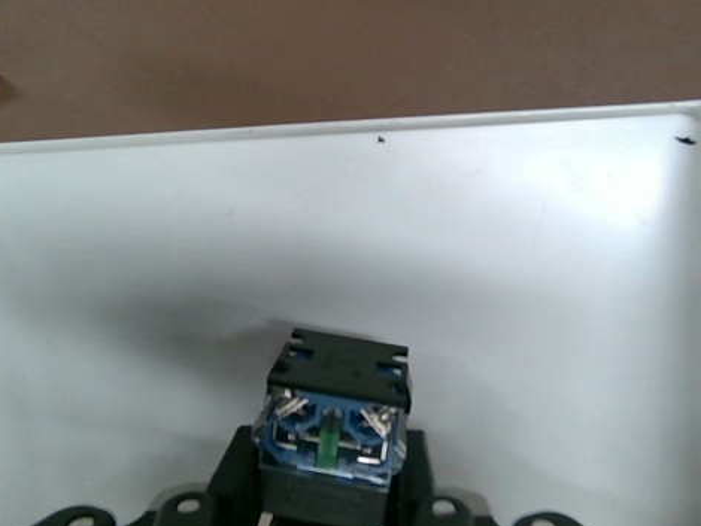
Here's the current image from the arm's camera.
(1) Is the blue relay seen at [328, 449] in front of pixel [473, 406], as seen from the camera?
Solution: yes
(2) please estimate depth for the pulled-out drawer seen at [518, 264]
Solution: 0.187 m
(3) If I'm looking through this camera, how far away is pixel [449, 386]?
Solution: 0.191 m
(4) Does the camera see pixel [476, 5] at a greater distance than pixel [674, 459]?
Solution: yes
(5) I want the one farther from the camera, pixel [679, 154] or pixel [255, 501].
Solution: pixel [679, 154]
(6) Distance, pixel [476, 5] to pixel [473, 406]?
Solution: 0.282 m
(7) So how far is pixel [679, 154] from the blue relay seen at [328, 449]?
Solution: 0.134 m
(8) What's the straight distance from the pulled-out drawer seen at [518, 264] over to pixel [255, 501]?
Solution: 0.106 m
